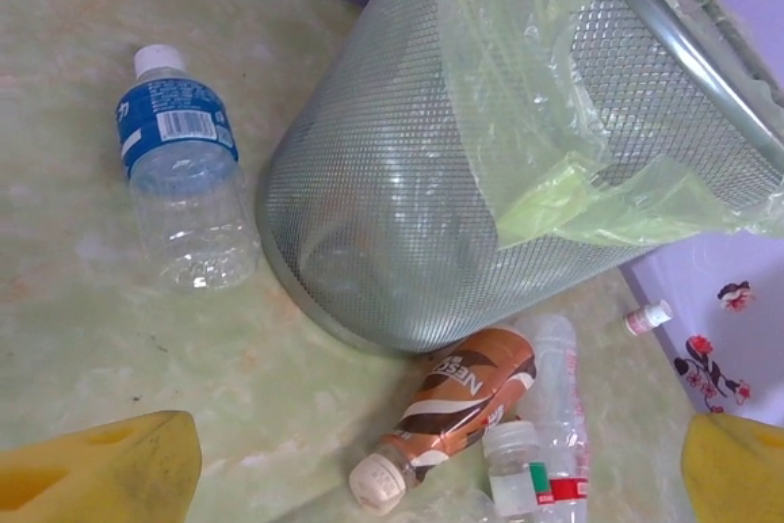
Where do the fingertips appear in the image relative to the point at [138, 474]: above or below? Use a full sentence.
In the image, the fingertips are above the point at [138, 474].
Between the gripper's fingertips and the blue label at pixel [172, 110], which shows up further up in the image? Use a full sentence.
The blue label at pixel [172, 110] is further up in the image.
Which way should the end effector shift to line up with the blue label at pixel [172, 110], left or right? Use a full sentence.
The lateral correction needed for the blue label at pixel [172, 110] is to the left.
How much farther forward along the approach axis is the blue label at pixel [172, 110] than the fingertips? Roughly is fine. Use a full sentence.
Moving straight along its axis, the tool tip reaches the level of the blue label at pixel [172, 110] after 23 centimetres.
